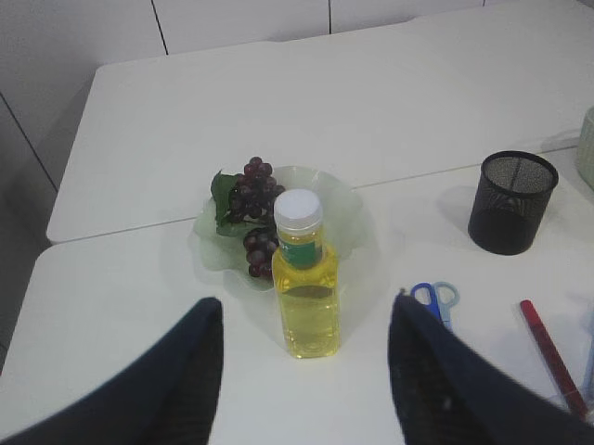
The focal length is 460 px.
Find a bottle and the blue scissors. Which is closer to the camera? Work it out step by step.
Bottle: pixel (303, 261), depth ≈ 39.6 cm
Blue scissors: pixel (438, 306), depth ≈ 52.4 cm
Comparison: 39.6 < 52.4
Closer to the camera: bottle
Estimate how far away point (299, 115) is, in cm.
84.8
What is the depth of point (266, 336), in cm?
51.6
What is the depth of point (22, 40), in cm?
101.2
